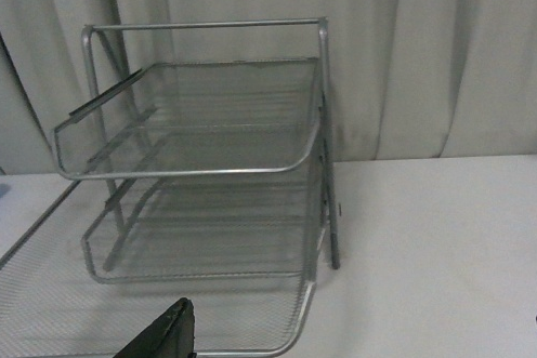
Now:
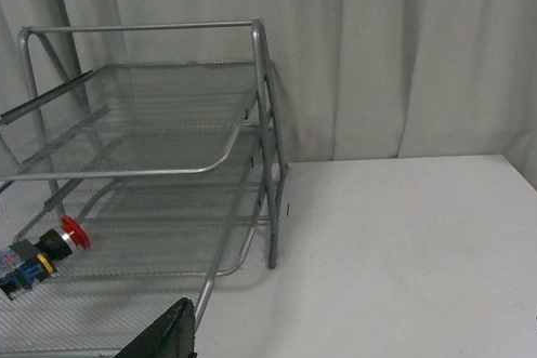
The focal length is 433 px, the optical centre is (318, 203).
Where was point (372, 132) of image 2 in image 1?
[418, 131]
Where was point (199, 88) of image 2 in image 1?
[246, 86]
